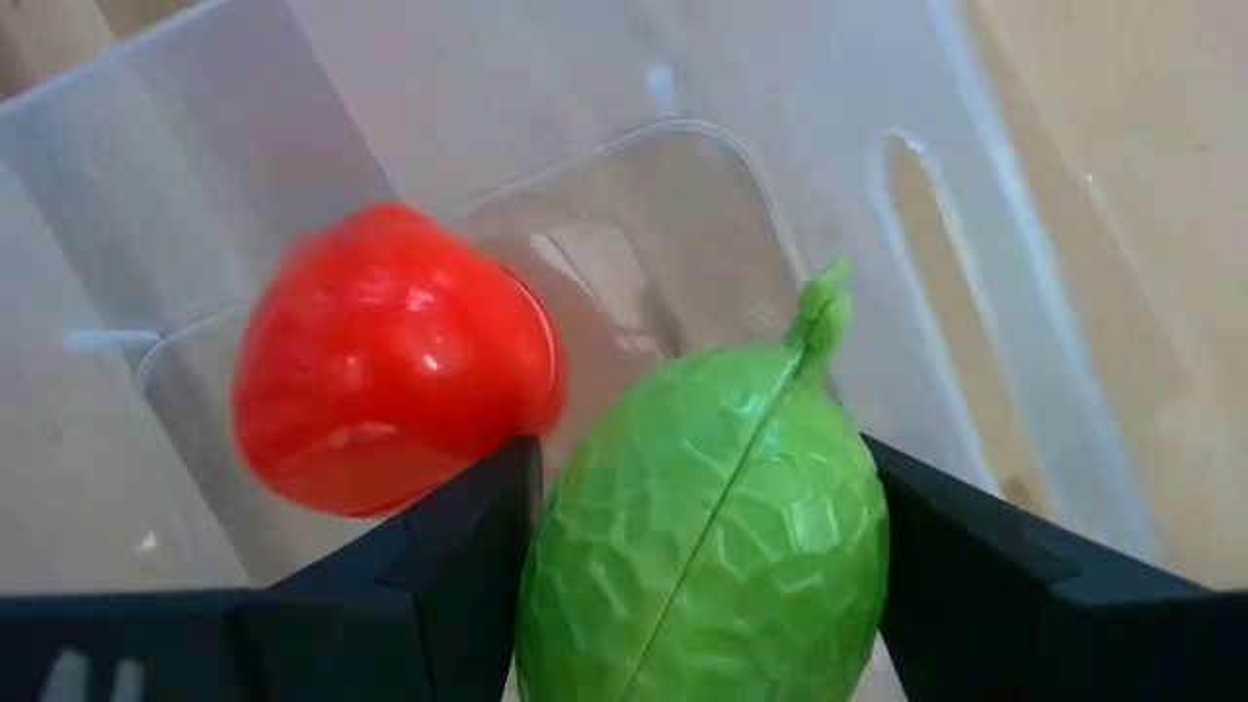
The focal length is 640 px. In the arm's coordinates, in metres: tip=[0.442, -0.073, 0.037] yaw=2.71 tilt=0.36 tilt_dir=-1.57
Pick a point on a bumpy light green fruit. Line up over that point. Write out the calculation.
Bumpy light green fruit: at (702, 509)
Where the gripper would land: (692, 463)
Gap right in the image: about 0.004 m
Gap up in the image: about 0.003 m
Image right, in the arm's axes = (cos(yaw), sin(yaw)) = (cos(2.71), sin(2.71)) = (-0.908, 0.418)
Image up, in the arm's axes = (-sin(yaw), cos(yaw)) = (-0.418, -0.908)
Move = gap right * image right + gap up * image up = 0.004 * (-0.908, 0.418) + 0.003 * (-0.418, -0.908) = (-0.005, -0.001) m
New position = tip + move = (0.442, -0.073) + (-0.005, -0.001) = (0.437, -0.074) m
Length of the move = sqrt((-0.005)^2 + (-0.001)^2) = 0.005 m
Lined up already (within 0.02 m)? 0.005 < 0.02, so yes
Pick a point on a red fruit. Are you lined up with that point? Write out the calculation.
Red fruit: at (392, 361)
Where the gripper would land: (692, 463)
Gap right in the image: about -0.050 m
Gap up in the image: about 0.018 m
Image right, in the arm's axes = (cos(yaw), sin(yaw)) = (cos(2.71), sin(2.71)) = (-0.908, 0.418)
Image up, in the arm's axes = (-sin(yaw), cos(yaw)) = (-0.418, -0.908)
Move = gap right * image right + gap up * image up = -0.050 * (-0.908, 0.418) + 0.018 * (-0.418, -0.908) = (0.038, -0.037) m
New position = tip + move = (0.442, -0.073) + (0.038, -0.037) = (0.480, -0.110) m
Length of the move = sqrt(0.038^2 + (-0.037)^2) = 0.053 m
Lined up (within 0.02 m)? 0.053 >= 0.02, so no
